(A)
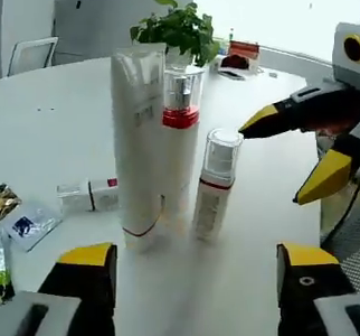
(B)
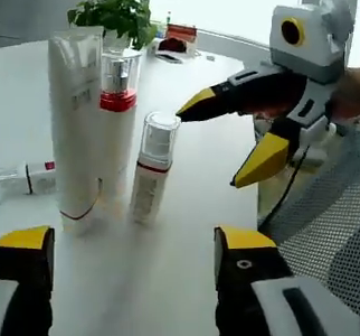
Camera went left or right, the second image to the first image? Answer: left
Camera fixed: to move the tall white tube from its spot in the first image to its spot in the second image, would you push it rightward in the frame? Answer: no
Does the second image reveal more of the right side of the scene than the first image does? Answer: yes
